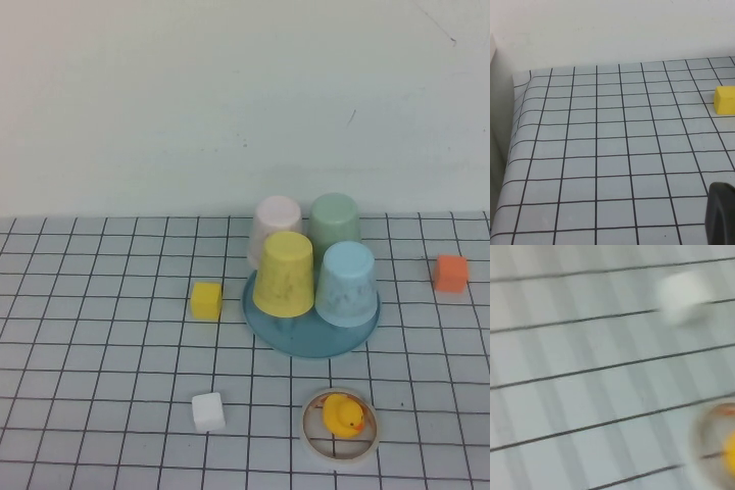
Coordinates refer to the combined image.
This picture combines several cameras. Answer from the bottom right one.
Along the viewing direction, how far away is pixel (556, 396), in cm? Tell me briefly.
The estimated depth of pixel (556, 396) from the camera is 40.2 centimetres.
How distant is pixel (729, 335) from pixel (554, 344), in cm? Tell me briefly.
The real-world distance between pixel (554, 344) and pixel (729, 335) is approximately 14.7 centimetres.
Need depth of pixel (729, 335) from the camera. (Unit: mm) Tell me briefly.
Seen from the camera, pixel (729, 335) lies at a depth of 479 millimetres.
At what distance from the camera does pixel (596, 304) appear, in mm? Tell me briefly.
From where the picture was taken, pixel (596, 304) is about 453 millimetres away.
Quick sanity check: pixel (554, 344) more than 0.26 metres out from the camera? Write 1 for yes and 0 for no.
1
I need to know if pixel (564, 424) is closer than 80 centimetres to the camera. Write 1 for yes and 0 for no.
1
